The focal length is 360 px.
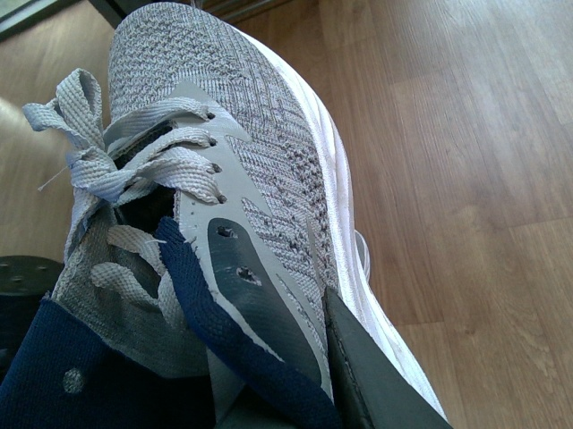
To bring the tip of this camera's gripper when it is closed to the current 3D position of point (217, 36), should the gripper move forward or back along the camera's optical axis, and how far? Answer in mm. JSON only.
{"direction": "forward", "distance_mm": 46}

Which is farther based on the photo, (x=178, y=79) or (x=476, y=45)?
(x=476, y=45)

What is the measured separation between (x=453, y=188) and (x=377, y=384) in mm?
592

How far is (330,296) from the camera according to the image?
8.3cm

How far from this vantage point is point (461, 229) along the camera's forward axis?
56.7 cm

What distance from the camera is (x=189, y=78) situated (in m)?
0.13

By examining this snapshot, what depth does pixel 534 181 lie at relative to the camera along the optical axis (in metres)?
0.55

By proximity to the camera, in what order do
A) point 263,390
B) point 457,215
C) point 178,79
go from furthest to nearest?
point 457,215 > point 178,79 > point 263,390

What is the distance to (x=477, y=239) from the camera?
21.90 inches

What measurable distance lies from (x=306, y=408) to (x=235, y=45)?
13.6 centimetres

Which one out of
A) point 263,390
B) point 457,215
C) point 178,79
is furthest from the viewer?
point 457,215

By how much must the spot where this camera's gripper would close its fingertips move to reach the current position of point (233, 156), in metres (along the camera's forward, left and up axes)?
(0.000, 0.023, 0.040)

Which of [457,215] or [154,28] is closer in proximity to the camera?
[154,28]

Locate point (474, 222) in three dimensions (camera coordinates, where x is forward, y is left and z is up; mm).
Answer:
(563, -297, -5)

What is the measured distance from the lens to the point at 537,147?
565mm

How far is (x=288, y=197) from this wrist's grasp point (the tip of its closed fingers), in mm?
30

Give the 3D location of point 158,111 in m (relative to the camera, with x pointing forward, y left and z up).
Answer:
(0.108, 0.039, 0.033)

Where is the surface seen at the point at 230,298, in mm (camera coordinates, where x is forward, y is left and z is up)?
(65, 10, -14)

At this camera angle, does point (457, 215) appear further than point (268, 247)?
Yes

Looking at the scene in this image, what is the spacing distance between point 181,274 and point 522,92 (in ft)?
2.33

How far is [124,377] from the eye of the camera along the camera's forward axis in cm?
10.0

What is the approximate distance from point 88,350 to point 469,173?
61.7 centimetres

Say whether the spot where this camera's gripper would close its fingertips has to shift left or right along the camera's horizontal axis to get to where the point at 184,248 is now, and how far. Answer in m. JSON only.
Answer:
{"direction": "left", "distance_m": 0.028}

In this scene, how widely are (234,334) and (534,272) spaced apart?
0.58 metres

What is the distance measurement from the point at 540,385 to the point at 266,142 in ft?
1.82

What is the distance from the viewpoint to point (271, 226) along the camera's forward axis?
0.299 feet

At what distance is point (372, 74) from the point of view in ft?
2.36
